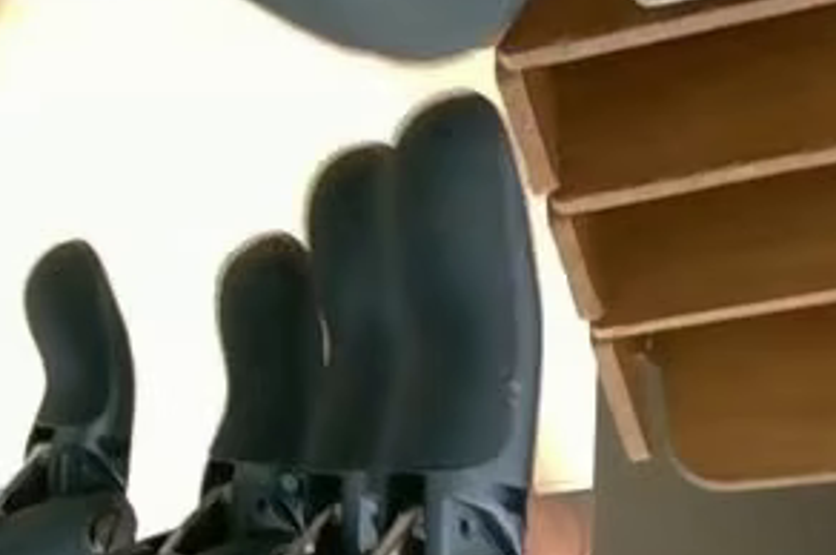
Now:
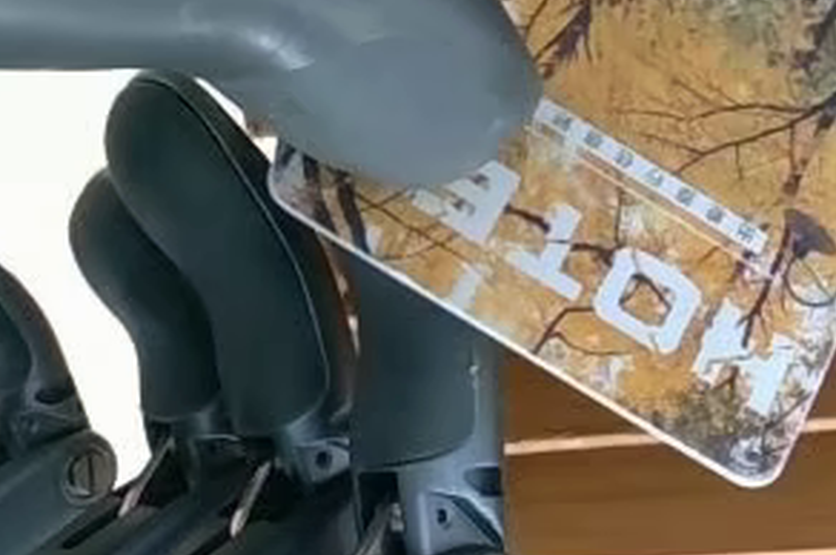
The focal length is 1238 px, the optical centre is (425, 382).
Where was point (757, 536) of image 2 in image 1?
out of view
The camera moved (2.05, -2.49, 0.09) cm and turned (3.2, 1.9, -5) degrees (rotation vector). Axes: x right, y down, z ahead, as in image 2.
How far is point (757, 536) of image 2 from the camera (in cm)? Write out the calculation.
Match in image 1: out of view, so can't triangulate
Estimated depth ≈ 18.4 cm
